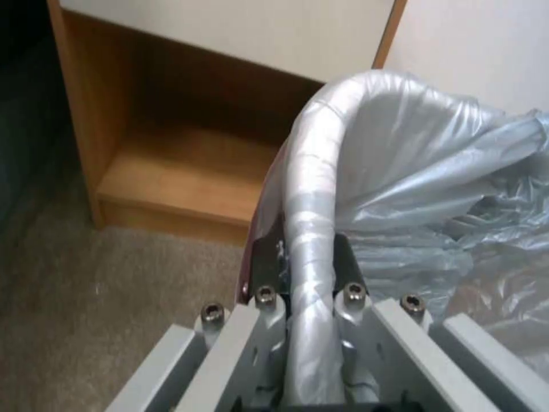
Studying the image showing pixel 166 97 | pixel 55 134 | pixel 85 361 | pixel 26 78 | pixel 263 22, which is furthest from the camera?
pixel 166 97

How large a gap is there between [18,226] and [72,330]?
17.5 cm

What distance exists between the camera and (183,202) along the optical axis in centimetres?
48.4

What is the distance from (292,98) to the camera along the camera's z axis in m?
0.689

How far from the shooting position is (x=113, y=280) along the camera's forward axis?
0.448m

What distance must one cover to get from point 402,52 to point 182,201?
59.5 centimetres

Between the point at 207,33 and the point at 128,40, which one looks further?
the point at 128,40

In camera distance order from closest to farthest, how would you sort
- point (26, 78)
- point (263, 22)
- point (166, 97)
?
point (263, 22), point (26, 78), point (166, 97)

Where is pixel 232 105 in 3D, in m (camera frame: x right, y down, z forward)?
(-0.105, -0.193, 0.691)

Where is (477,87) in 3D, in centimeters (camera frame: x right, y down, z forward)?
(55.1, -25.0, 75.5)

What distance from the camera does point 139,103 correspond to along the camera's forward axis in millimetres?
577

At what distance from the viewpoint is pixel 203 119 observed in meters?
0.628

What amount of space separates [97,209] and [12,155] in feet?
0.462

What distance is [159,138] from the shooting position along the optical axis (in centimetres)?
55.6

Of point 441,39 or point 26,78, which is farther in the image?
point 441,39

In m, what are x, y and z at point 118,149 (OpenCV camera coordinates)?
(-0.284, -0.081, 0.503)

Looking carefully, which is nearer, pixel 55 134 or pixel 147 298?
pixel 147 298

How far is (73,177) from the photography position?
51.9 centimetres

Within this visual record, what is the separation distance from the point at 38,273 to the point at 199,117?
1.197ft

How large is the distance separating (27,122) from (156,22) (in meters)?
0.314

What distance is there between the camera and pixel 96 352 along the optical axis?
38.9 centimetres

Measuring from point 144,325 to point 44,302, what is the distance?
141 mm

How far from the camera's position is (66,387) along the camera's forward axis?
1.171 ft
